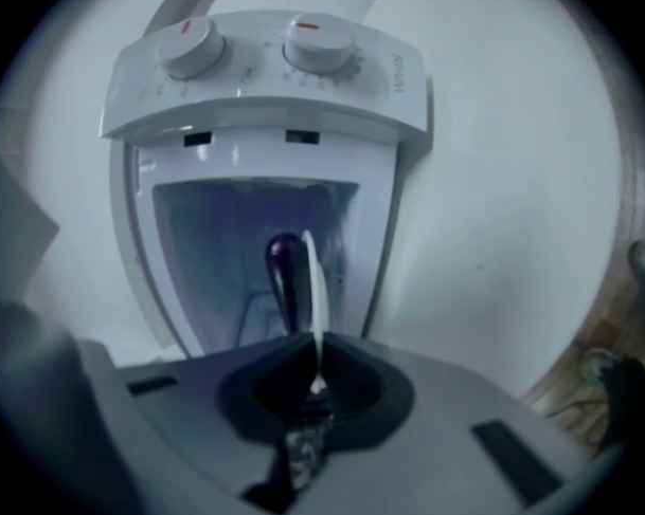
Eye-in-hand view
depth from camera for the eggplant at pixel column 285, row 270
[metres] Round it.
0.14 m.
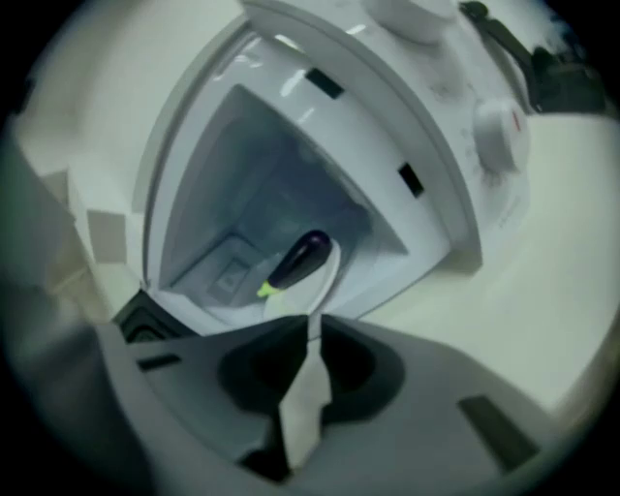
depth from camera for the dark purple eggplant at pixel column 301, row 256
[metres] Round it.
0.18 m.
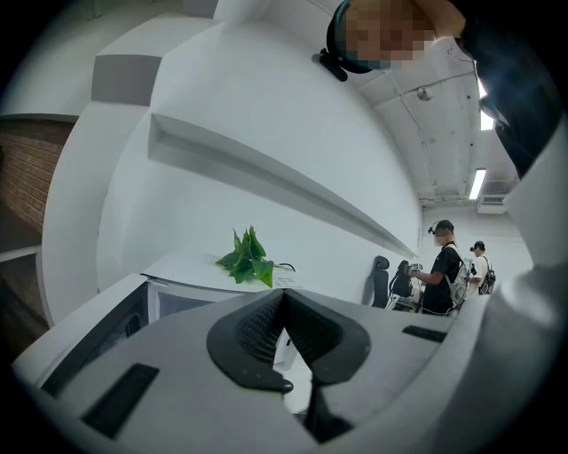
depth from camera for the green potted plant at pixel column 247, row 258
[metres] Round it.
0.32 m.
